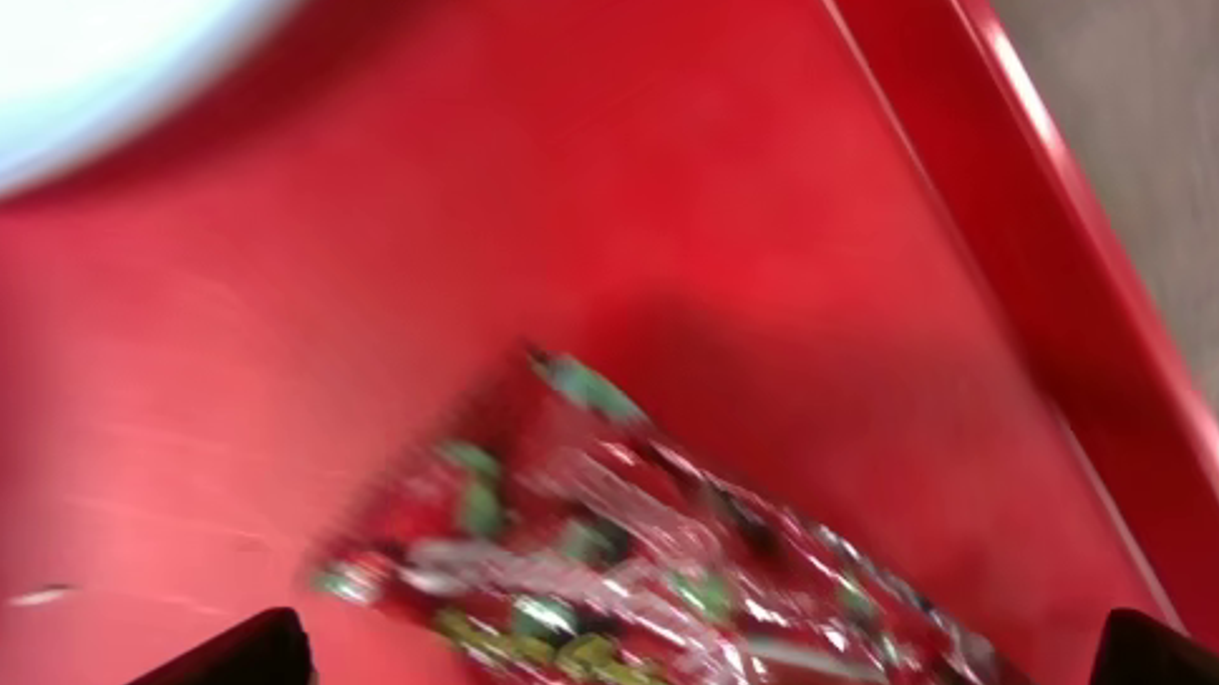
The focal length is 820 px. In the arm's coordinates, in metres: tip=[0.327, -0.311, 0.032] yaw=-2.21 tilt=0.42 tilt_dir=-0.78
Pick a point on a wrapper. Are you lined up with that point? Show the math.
Wrapper: at (716, 671)
Going straight down, the gripper lands at: (691, 580)
Offset right in the picture ≈ 0.004 m
Offset up in the picture ≈ -0.014 m
Picture right, in the arm's axes = (cos(yaw), sin(yaw)) = (cos(-2.21), sin(-2.21)) = (-0.597, -0.803)
Picture up, in the arm's axes = (-sin(yaw), cos(yaw)) = (0.803, -0.597)
Move = offset right * picture right + offset up * picture up = 0.004 * (-0.597, -0.803) + (-0.014) * (0.803, -0.597) = (-0.014, 0.005) m
Target = tip + move = (0.327, -0.311) + (-0.014, 0.005) = (0.313, -0.306) m
Distance to move = sqrt((-0.014)^2 + 0.005^2) = 0.015 m
Lined up (within 0.02 m)? 0.015 < 0.02, so yes
